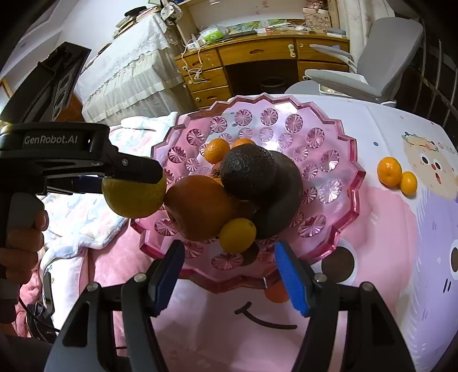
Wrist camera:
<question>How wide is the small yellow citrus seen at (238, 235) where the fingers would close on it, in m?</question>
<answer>0.036 meters</answer>
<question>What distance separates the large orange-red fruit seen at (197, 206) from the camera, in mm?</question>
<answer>156 millimeters</answer>
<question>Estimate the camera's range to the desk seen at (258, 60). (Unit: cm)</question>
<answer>85.0 centimeters</answer>
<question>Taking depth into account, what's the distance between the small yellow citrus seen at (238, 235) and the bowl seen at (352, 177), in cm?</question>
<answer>12.0 centimeters</answer>
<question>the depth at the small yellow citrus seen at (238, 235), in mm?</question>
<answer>150 millimeters</answer>
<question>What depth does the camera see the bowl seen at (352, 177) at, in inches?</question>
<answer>5.3 inches</answer>
